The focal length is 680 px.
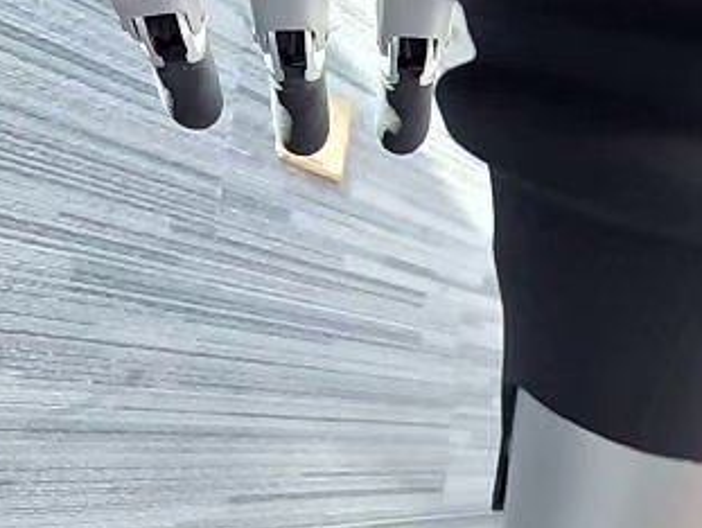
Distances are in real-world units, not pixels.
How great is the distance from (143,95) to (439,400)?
54.7 cm

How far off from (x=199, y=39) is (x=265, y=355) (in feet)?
2.08

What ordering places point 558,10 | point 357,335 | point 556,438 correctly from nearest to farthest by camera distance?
point 558,10 → point 556,438 → point 357,335

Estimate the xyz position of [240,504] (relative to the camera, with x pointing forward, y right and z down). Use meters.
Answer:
(0.751, -0.114, 0.253)

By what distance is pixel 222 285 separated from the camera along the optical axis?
732mm

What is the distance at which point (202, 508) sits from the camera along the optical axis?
72.3cm

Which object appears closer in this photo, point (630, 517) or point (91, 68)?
point (630, 517)

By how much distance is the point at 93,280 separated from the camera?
2.122 feet

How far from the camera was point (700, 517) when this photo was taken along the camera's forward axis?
69 millimetres

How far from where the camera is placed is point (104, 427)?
0.66 metres

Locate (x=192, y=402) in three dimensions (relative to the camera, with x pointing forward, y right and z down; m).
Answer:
(0.713, -0.155, 0.138)

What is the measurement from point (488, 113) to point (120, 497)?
26.92 inches

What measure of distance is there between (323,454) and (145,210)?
1.153 feet

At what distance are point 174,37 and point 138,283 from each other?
0.55 meters

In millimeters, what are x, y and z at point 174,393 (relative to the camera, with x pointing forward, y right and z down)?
(700, -170, 126)

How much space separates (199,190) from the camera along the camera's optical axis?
28.09 inches

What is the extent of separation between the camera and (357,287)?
0.85 m

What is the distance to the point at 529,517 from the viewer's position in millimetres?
82

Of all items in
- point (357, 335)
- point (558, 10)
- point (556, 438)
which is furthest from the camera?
point (357, 335)

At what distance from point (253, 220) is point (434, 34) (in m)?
0.62

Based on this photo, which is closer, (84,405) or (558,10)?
(558,10)

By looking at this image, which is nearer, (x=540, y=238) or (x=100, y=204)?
(x=540, y=238)

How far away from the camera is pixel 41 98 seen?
612 millimetres
